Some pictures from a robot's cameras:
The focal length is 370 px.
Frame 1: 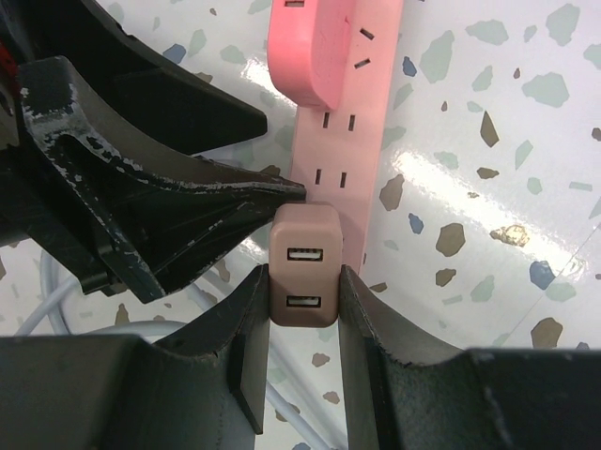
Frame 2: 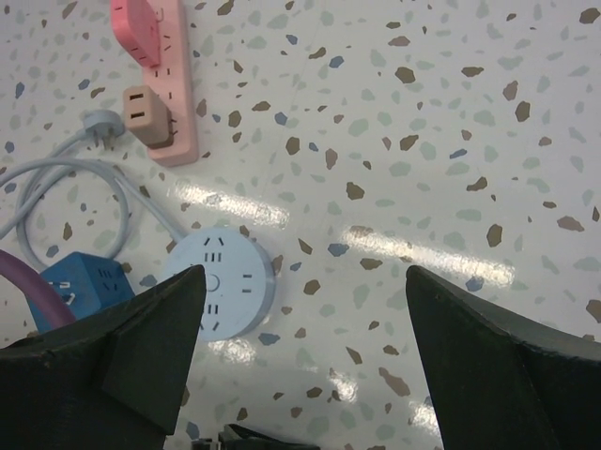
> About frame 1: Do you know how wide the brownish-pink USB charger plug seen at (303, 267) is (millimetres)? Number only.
25
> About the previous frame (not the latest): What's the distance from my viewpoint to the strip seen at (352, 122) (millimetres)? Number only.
178
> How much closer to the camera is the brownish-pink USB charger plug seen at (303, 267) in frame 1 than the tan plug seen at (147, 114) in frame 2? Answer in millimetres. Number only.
186
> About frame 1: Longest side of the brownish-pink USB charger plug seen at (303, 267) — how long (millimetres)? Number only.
46
